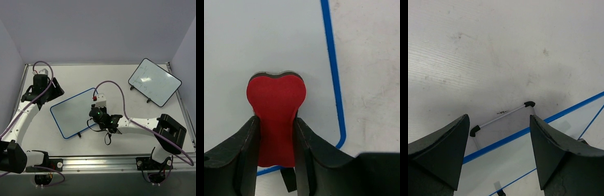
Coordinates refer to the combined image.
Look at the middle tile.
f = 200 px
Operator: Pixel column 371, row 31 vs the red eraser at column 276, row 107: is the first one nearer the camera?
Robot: nope
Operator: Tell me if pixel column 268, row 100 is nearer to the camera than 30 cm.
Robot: yep
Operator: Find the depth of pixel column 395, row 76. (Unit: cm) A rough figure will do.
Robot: Estimated at 26 cm.
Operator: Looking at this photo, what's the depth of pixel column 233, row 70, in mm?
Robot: Maybe 245 mm.
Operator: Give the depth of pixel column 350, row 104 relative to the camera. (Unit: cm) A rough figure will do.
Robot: Depth: 25 cm.
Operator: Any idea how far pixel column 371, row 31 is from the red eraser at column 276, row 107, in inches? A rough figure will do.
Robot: 8 in
